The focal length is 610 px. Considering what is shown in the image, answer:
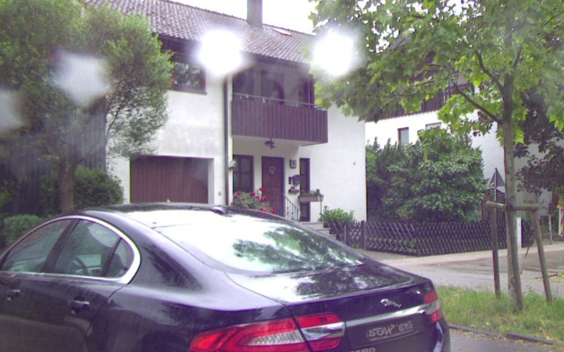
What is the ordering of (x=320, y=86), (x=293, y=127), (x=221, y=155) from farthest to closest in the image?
(x=293, y=127)
(x=221, y=155)
(x=320, y=86)

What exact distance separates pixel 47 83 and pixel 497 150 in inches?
933

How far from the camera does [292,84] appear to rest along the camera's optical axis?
813 inches

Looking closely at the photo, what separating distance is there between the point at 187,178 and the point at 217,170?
2.83ft

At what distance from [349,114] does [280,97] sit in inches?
449

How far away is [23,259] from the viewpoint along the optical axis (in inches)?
178

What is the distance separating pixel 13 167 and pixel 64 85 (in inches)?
165

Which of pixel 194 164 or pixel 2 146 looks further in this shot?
pixel 194 164

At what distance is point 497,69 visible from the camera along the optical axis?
8354 millimetres

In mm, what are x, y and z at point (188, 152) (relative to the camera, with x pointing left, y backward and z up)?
(2499, -16578, 598)

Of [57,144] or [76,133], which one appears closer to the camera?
[57,144]

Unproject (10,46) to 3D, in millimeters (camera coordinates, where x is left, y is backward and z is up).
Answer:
(4497, -10414, 2069)

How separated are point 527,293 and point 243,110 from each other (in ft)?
33.8

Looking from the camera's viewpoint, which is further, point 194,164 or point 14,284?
point 194,164

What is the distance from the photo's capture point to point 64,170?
12305mm

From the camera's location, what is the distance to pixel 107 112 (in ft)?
44.9

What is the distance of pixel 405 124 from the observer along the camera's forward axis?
3386 cm

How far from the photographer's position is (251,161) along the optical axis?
19.5 metres

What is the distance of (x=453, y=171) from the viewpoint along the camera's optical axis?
18513mm

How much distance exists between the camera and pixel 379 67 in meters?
6.72

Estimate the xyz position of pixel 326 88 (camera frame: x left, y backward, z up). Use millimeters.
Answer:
(-605, -8291, 1137)

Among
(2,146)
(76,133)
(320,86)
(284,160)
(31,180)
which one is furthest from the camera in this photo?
(284,160)

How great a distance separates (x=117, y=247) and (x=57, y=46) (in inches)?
340
